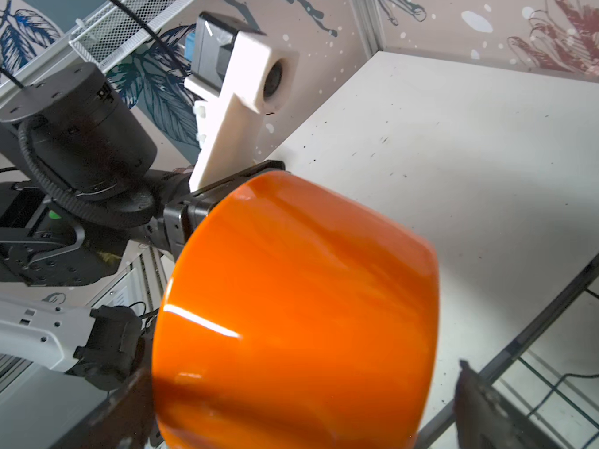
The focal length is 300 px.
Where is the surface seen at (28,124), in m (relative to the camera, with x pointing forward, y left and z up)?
(0.160, 0.144, 0.050)

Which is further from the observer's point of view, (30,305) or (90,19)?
(90,19)

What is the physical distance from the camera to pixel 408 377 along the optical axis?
0.08m

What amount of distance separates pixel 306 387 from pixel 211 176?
133mm

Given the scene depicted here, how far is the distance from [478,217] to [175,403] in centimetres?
40.9

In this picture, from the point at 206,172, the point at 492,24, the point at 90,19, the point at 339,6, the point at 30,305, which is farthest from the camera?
the point at 339,6

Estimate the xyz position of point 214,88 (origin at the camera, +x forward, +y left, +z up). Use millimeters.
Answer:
(155, 45, 67)

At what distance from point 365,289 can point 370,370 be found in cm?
2.0

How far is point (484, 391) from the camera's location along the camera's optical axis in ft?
0.26

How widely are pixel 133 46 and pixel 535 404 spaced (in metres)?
0.65

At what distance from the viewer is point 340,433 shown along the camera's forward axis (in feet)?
0.27

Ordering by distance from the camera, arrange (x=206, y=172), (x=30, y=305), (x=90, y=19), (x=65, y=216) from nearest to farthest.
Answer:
(x=206, y=172), (x=65, y=216), (x=30, y=305), (x=90, y=19)

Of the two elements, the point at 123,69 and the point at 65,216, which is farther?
the point at 123,69

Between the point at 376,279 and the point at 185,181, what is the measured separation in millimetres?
153

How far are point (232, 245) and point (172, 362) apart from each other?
35 mm

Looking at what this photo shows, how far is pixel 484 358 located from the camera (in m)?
0.31

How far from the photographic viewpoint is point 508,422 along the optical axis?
7.0 centimetres

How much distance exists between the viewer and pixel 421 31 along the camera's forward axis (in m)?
0.64

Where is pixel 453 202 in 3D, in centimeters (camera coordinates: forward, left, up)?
(41.7, -21.7, 3.0)

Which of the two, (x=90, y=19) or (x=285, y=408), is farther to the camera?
(x=90, y=19)

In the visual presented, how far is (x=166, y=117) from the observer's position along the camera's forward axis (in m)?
0.62

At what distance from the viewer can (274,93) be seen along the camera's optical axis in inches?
6.20

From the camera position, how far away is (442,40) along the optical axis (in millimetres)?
609
